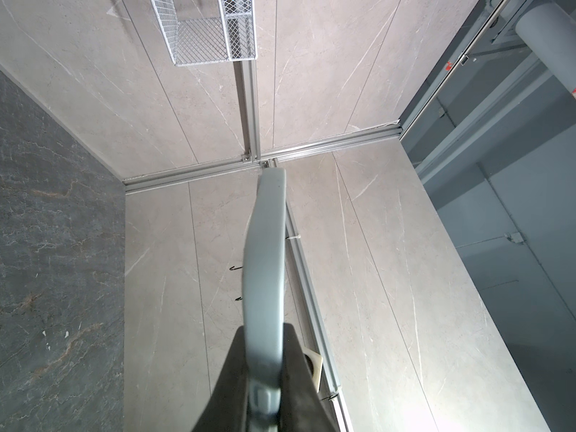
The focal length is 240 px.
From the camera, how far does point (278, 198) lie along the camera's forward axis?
79mm

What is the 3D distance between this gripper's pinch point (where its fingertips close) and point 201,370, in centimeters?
64.0

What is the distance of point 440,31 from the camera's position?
58.8 cm

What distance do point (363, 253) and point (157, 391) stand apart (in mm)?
640

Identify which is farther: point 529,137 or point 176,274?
point 529,137

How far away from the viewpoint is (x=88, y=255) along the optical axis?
482mm

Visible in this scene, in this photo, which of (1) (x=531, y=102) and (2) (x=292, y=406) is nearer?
(2) (x=292, y=406)

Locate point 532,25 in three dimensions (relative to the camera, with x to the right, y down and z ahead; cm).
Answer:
(134.1, -98.5, 142.3)

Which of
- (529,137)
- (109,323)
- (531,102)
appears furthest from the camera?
(529,137)

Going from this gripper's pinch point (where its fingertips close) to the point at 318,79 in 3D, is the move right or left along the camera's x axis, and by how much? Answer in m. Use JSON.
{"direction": "right", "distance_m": 0.082}

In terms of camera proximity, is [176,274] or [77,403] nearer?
[77,403]

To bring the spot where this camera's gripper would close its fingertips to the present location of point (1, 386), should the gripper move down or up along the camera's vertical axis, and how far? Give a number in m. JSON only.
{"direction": "down", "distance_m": 0.157}

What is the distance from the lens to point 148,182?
73.6 centimetres

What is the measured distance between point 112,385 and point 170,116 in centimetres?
57.5

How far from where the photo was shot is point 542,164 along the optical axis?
2360 millimetres

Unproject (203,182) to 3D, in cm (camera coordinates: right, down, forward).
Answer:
(-28.7, -10.7, 78.3)

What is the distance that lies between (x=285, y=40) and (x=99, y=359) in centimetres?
71.5

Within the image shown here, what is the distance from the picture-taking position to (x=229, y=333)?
2.112 ft

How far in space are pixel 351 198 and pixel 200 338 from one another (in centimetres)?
58.8

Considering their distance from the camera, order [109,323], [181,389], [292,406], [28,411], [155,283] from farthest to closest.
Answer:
[155,283] > [181,389] > [109,323] > [28,411] > [292,406]

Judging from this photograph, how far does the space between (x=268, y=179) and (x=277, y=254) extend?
28mm

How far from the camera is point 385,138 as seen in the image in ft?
2.903

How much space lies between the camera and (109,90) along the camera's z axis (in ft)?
1.511

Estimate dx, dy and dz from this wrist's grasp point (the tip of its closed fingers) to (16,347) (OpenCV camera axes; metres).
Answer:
(-0.368, 0.125, 0.213)

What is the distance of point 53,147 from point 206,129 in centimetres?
33.0

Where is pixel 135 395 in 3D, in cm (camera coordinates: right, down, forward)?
(-37.4, 41.0, 57.5)

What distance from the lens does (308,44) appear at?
510 millimetres
